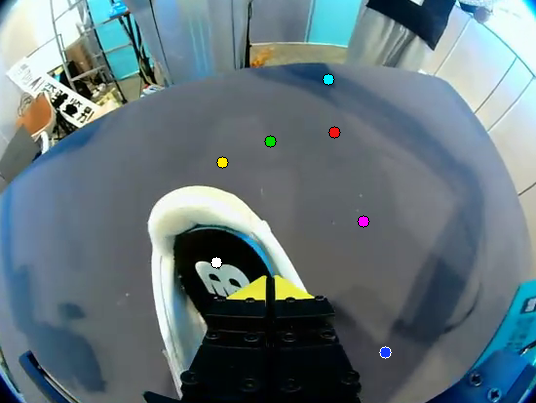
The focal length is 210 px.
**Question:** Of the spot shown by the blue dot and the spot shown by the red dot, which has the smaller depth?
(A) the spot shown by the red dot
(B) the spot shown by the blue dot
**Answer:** B

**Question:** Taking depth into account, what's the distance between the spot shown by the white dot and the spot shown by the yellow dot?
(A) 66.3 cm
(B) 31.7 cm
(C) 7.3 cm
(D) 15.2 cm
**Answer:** D

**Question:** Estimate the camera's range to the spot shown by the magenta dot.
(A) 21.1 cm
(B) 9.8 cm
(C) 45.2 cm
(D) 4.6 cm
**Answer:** A

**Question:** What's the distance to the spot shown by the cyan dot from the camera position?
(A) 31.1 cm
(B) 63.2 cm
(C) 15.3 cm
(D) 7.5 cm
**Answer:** A

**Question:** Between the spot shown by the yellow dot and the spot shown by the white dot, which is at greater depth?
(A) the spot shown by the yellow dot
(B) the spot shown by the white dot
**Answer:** A

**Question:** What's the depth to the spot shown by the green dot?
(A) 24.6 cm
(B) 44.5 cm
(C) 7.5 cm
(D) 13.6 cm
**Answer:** A

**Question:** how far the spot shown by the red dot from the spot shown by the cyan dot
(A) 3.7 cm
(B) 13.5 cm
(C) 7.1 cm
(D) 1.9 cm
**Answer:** B

